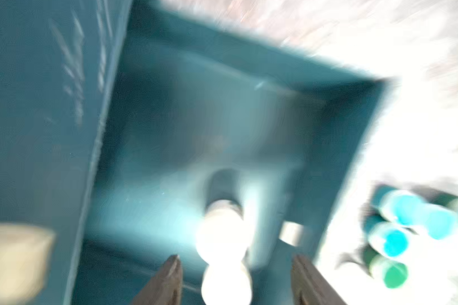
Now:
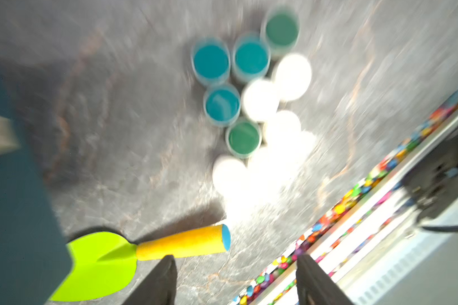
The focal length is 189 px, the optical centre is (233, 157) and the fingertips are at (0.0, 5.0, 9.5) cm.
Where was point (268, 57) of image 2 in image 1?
[452, 231]
